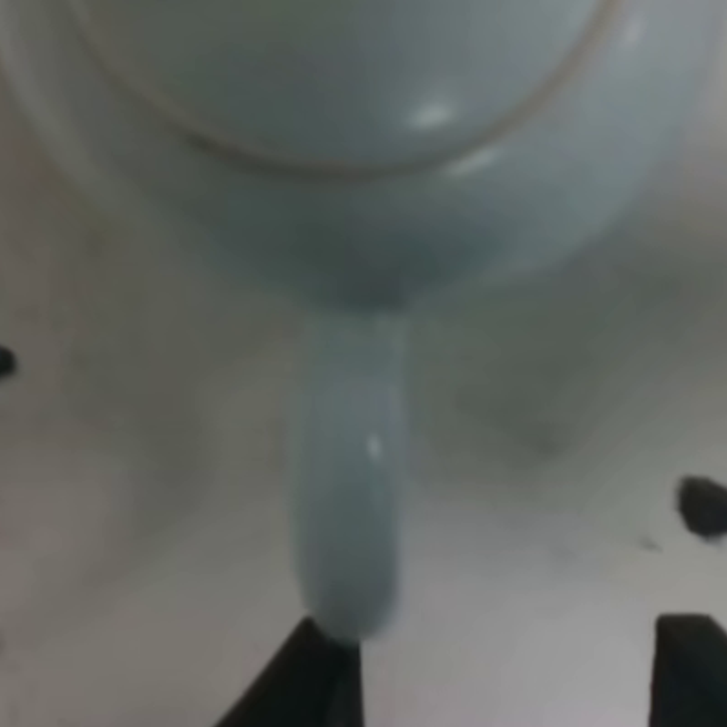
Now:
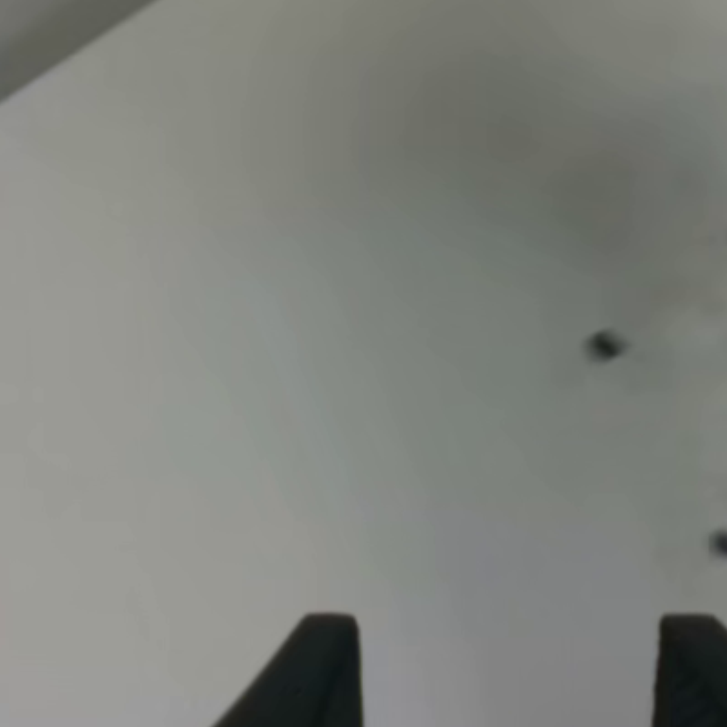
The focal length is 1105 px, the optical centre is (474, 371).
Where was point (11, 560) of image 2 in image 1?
out of view
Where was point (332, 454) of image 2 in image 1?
out of view
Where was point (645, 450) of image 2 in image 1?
out of view
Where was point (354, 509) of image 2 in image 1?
out of view
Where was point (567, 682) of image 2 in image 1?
out of view
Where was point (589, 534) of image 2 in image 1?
out of view
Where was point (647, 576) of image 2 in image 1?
out of view
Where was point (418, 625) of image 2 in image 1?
out of view
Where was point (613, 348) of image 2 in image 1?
out of view
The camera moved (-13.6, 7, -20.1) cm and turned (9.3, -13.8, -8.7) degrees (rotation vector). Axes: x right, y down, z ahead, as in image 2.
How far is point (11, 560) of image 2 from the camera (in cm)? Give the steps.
In image 1: out of view, so can't triangulate
Estimated depth ≈ 43.3 cm
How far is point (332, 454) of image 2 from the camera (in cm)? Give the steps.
In image 1: out of view, so can't triangulate
Estimated depth ≈ 40.8 cm
